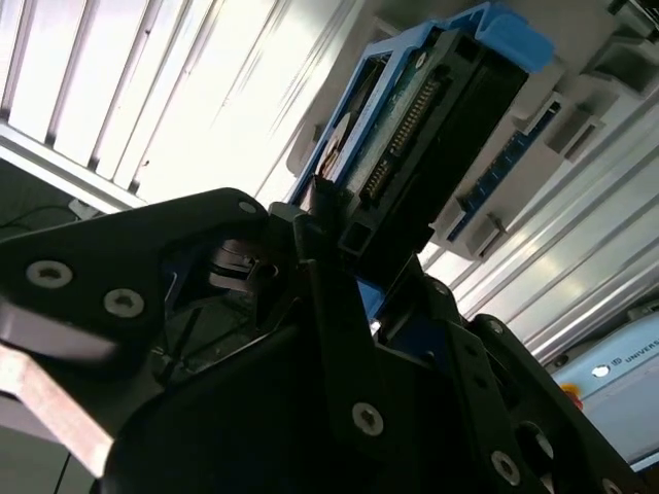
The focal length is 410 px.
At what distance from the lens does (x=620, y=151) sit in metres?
0.345

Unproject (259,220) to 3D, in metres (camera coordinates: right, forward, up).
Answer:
(-0.018, 0.109, 0.006)

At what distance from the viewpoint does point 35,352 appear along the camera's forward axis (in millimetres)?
62

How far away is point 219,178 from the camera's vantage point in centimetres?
37.8

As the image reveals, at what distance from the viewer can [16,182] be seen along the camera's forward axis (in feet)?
4.311

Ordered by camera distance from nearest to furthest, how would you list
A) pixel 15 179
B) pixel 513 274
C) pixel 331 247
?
1. pixel 331 247
2. pixel 513 274
3. pixel 15 179

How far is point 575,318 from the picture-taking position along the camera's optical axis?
44.0 cm

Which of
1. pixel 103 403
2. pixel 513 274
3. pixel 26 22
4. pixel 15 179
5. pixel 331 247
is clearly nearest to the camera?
pixel 103 403

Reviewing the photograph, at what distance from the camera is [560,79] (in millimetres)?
312

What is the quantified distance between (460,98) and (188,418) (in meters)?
0.098

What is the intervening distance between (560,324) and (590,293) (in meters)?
0.047

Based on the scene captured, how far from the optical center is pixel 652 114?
328mm

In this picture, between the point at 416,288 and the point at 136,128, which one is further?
the point at 136,128

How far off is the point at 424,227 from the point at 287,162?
25.6 cm

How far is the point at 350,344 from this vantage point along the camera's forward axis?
7.8cm

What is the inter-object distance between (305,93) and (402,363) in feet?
0.953

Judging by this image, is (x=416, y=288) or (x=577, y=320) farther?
(x=577, y=320)

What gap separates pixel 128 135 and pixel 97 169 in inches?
1.92

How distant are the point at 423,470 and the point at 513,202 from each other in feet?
1.126

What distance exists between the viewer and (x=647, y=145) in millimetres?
341

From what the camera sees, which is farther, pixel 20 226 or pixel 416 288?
pixel 20 226

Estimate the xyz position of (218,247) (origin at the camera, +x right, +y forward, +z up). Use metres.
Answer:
(-0.027, 0.102, -0.001)

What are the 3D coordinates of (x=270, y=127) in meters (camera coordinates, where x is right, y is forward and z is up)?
(-0.049, 0.350, 0.101)
